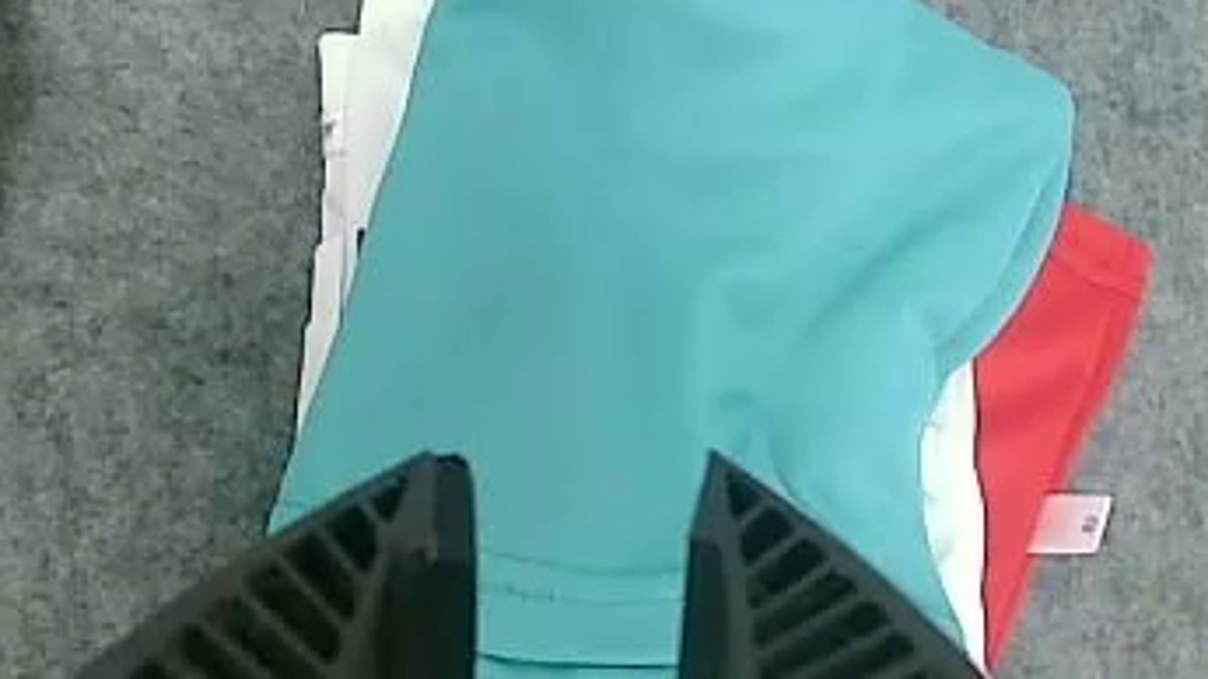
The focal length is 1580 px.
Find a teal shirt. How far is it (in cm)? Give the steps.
Pixel: (691, 250)
Edge pixels: (367, 237), (925, 412)
Size in pixels = sqrt((925 - 367)^2 + (412 - 237)^2) = 585 px
Actual size: about 11.7 cm
Distance from the camera = focal length * actual size / size in pixels = 1580 * 11.7 / 585 = 31.6 cm
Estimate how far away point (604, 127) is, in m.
0.317
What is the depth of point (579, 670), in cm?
28.7
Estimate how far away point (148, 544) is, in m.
0.309
